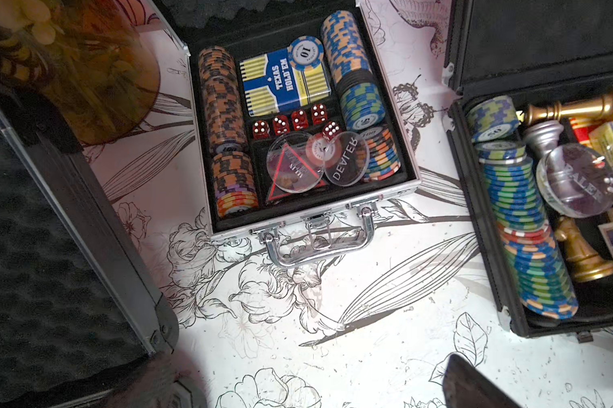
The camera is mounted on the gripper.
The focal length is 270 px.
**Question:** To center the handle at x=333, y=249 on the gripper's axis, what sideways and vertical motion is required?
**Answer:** 2.4 cm right and 5.8 cm down.

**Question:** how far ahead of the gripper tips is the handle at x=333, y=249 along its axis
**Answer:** 15.8 cm.

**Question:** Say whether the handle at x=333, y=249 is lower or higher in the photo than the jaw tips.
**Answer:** Higher.

